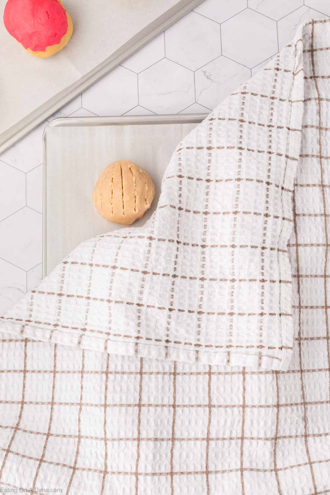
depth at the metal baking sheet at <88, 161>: 642 millimetres
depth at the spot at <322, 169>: 585 millimetres
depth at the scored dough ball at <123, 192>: 596 millimetres
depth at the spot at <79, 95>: 706 millimetres
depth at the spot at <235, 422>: 547 millimetres
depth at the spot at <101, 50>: 692 millimetres
